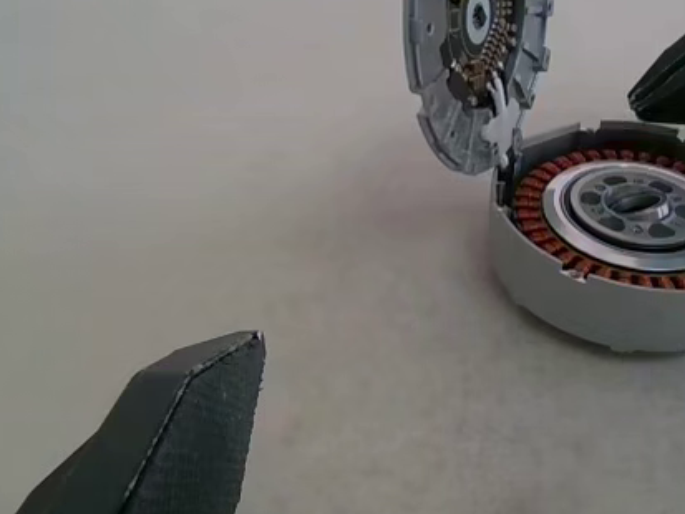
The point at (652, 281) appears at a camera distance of 18.4 cm.
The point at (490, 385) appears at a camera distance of 18.6 cm.
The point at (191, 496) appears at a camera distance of 7.3 cm.
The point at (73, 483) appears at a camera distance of 6.3 cm.
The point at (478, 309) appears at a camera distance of 20.8 cm.
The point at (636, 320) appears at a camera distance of 18.2 cm.
